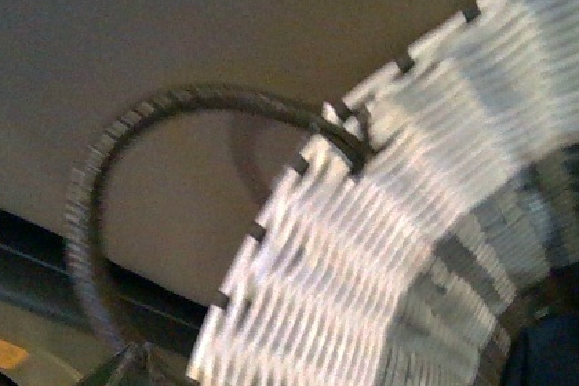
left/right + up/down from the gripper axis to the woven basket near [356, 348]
14 millimetres right; 138 millimetres down

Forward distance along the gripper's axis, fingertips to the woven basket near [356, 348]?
152 millimetres

